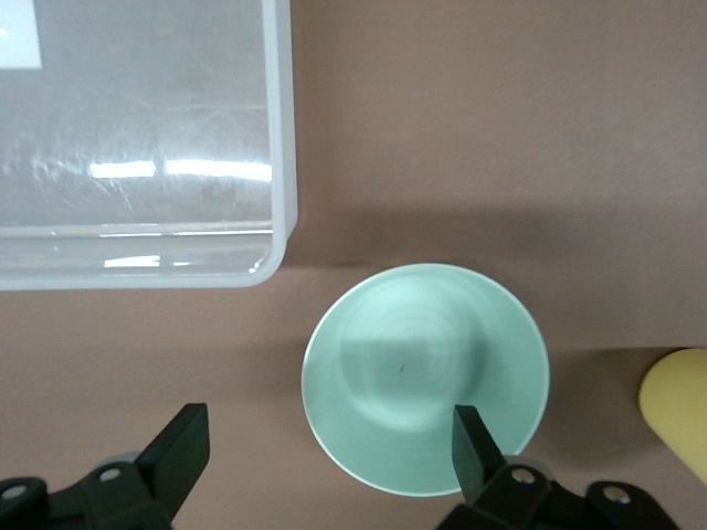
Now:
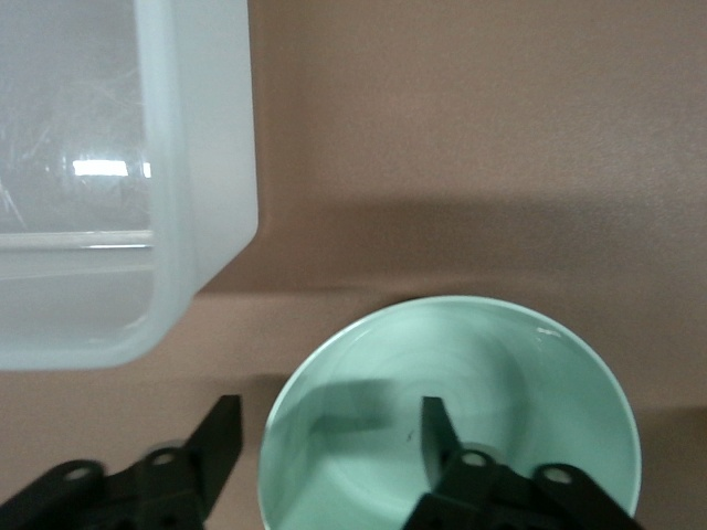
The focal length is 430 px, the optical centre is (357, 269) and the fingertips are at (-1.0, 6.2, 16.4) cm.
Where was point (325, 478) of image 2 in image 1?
[344, 398]
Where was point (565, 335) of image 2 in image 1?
[503, 293]
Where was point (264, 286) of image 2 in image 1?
[300, 261]
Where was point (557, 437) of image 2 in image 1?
[501, 370]
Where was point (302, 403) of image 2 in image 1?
[328, 341]
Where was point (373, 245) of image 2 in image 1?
[377, 233]
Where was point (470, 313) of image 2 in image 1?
[443, 279]
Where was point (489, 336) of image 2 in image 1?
[457, 296]
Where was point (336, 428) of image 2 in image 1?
[350, 362]
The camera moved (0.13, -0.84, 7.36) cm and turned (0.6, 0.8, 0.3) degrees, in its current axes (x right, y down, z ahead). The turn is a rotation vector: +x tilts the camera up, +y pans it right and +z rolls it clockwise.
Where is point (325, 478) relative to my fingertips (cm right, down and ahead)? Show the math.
Match in image 1: (344, 398)
Lens distortion: small
With the camera's turn undone = (344, 398) rotated by (-0.6, -0.8, -0.3) degrees = (339, 403)
Shift in y = 403 - 478 = -75 px
Pixels from centre = 403 - 269 = 134 px
Depth = (focal length * move down - pixels from centre * move ahead) / shift = (430 * (-0.84) - 134 * 7.36) / (-75) = (-361.2 - 986.24) / (-75) = -1347.44 / (-75) = 18.0 cm
Right of the camera = (x - centre x) * depth / focal length = (325 - 357) * 18.0 / 430 = -1.3 cm
Down from the camera = (y - centre y) * depth / focal length = (478 - 269) * 18.0 / 430 = 8.7 cm
Offset = (right, down, depth) - fingertips = (-1.3, 8.7, 18.0) - (-1.0, 6.2, 16.4) = (-0.3, 2.5, 1.6) cm
Between the fingers? no
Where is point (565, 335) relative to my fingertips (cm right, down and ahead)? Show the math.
Match in image 1: (503, 293)
Lens distortion: small
With the camera's turn undone = (503, 293) rotated by (-0.6, -0.8, -0.3) degrees = (497, 297)
Shift in x = 497 - 565 = -68 px
Pixels from centre = 497 - 357 = 140 px
Depth = (focal length * move right - pixels from centre * move ahead) / shift = (430 * 0.13 - 140 * 7.36) / (-68) = (55.9 - 1030.4) / (-68) = -974.5 / (-68) = 14.3 cm
Right of the camera = (x - centre x) * depth / focal length = (565 - 357) * 14.3 / 430 = 6.9 cm
Down from the camera = (y - centre y) * depth / focal length = (335 - 269) * 14.3 / 430 = 2.2 cm
Offset = (right, down, depth) - fingertips = (6.9, 2.2, 14.3) - (-1.0, 6.2, 16.4) = (7.9, -4.0, -2.1) cm
Between the fingers? no
